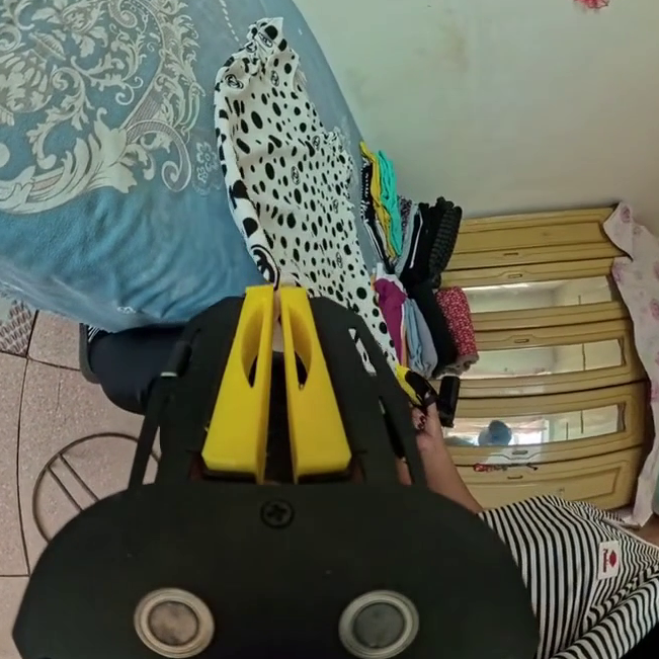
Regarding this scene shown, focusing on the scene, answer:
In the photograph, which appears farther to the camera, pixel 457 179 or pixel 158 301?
pixel 457 179

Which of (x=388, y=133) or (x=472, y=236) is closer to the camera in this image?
(x=388, y=133)

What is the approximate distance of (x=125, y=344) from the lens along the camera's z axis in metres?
0.474

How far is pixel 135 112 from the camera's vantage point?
0.216 metres

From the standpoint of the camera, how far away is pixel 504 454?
1719 millimetres

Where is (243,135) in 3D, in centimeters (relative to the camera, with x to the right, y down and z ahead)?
(-14.5, -35.1, 41.9)

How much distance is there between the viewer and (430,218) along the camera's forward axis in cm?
162.1

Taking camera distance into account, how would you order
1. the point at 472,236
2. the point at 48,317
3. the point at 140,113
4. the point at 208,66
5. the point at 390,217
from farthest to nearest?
1. the point at 472,236
2. the point at 390,217
3. the point at 48,317
4. the point at 208,66
5. the point at 140,113

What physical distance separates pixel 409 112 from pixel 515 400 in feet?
6.296

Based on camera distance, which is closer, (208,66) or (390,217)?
(208,66)

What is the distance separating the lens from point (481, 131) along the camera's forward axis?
1.254m

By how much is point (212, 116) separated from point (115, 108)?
18.6 cm

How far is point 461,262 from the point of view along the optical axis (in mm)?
2042

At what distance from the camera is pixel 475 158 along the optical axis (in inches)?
58.04

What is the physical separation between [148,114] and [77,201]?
16.3 centimetres

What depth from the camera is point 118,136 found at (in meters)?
0.203

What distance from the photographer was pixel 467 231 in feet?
6.856

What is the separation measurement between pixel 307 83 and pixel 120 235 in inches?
33.88

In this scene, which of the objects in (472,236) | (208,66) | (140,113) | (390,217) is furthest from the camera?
(472,236)

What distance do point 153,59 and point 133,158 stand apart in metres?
0.179

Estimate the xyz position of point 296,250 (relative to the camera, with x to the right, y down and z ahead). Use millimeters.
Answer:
(-68, -165, 575)

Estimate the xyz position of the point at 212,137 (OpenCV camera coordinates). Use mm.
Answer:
(-172, -297, 346)

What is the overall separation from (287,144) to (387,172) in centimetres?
84.9
